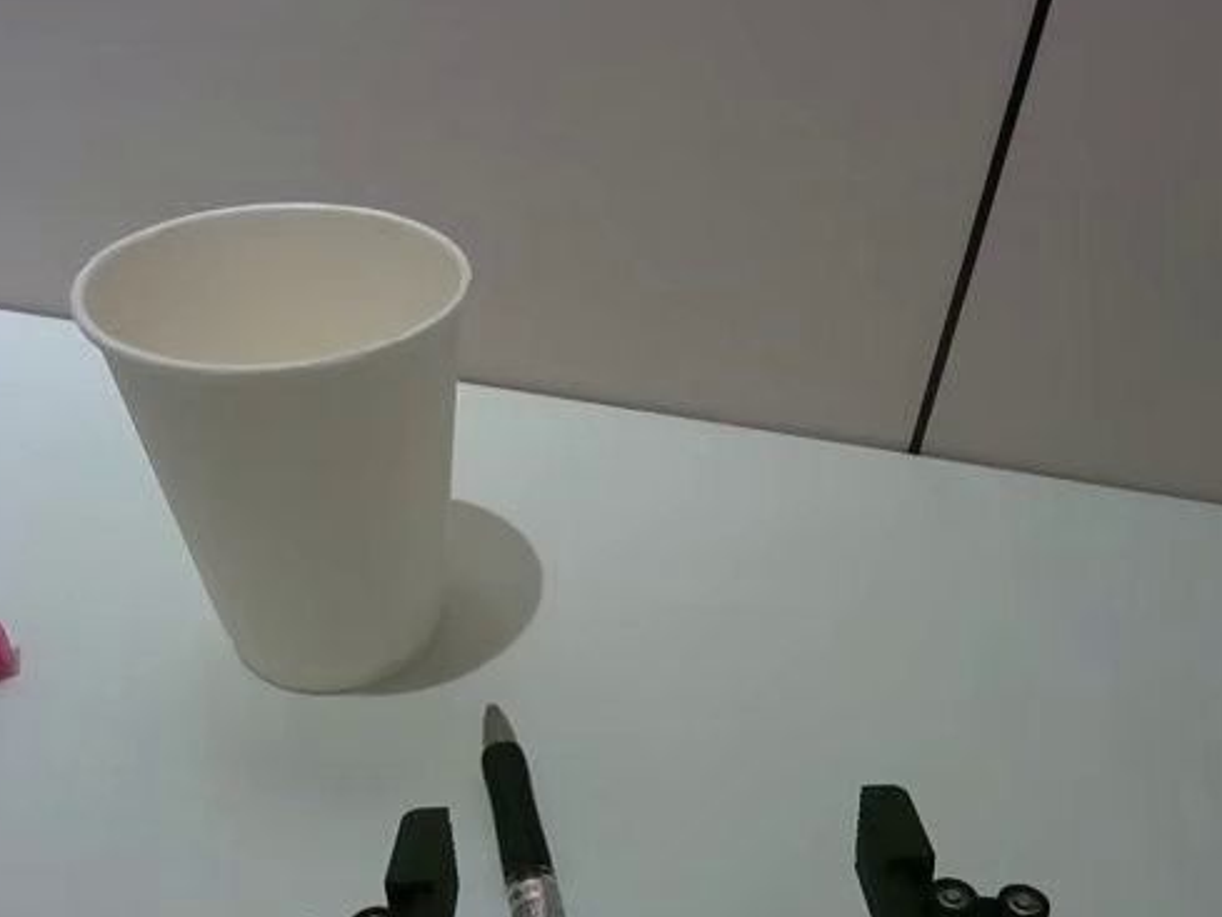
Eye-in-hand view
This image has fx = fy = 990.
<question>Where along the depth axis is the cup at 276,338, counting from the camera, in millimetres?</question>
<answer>Roughly 281mm from the viewpoint.</answer>
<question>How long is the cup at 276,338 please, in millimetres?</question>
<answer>Somewhere around 132mm.</answer>
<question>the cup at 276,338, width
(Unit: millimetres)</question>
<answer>I'd estimate 78mm.</answer>
